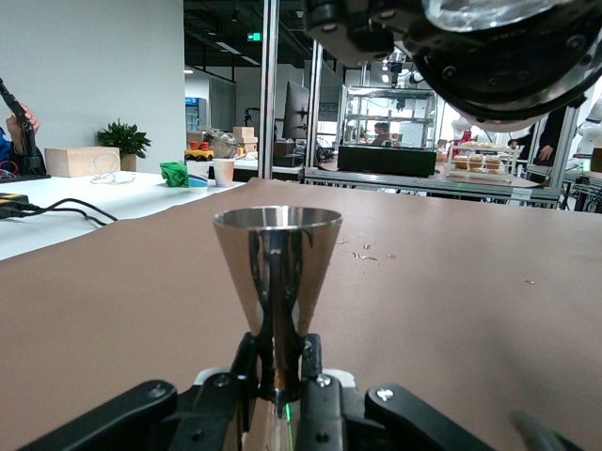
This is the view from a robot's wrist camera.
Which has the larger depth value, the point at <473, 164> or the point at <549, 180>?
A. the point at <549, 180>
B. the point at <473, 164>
B. the point at <473, 164>
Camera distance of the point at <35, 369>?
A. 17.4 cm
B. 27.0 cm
B. 27.0 cm
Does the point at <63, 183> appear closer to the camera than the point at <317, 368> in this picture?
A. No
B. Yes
A. No
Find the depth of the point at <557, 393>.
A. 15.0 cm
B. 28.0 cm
B. 28.0 cm
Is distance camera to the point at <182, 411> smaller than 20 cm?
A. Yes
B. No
A. Yes
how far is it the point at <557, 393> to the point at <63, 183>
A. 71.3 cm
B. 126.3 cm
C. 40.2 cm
B. 126.3 cm
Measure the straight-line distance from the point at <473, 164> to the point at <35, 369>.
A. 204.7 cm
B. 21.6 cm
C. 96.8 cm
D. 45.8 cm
A. 204.7 cm
